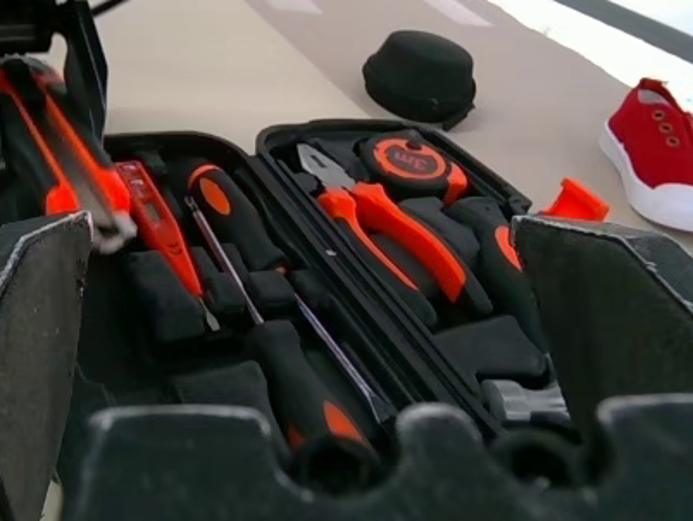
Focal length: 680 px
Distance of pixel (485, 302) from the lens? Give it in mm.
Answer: Approx. 328 millimeters
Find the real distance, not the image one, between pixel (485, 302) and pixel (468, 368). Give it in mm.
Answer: Approx. 48 millimeters
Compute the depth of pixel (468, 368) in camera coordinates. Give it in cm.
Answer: Approx. 29.0 centimeters
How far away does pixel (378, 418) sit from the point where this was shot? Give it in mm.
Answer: Approx. 261 millimeters
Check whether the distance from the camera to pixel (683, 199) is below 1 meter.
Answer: Yes
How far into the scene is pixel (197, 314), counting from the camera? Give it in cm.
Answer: Approx. 27.2 centimeters
